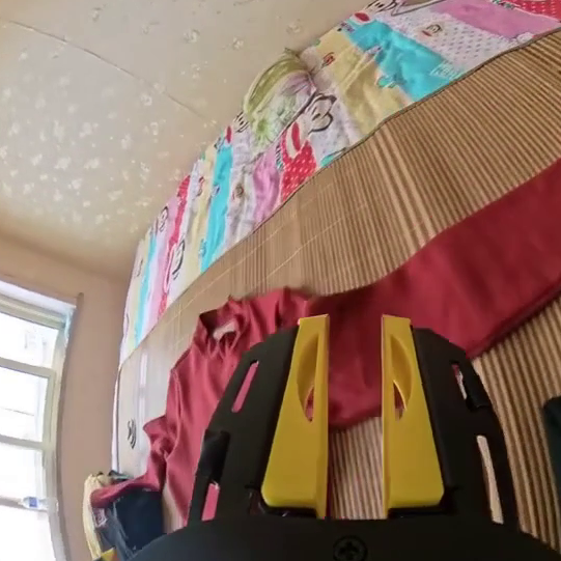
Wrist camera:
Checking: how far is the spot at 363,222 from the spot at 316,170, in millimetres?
roughly 218mm

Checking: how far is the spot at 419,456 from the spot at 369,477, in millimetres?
roughly 277mm

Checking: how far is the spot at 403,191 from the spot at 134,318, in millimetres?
roughly 1391mm

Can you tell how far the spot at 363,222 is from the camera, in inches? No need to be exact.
I'd estimate 16in.

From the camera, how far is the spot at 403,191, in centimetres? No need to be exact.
That's 37cm.

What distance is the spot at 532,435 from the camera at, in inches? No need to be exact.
The spot at 532,435 sits about 6in away.

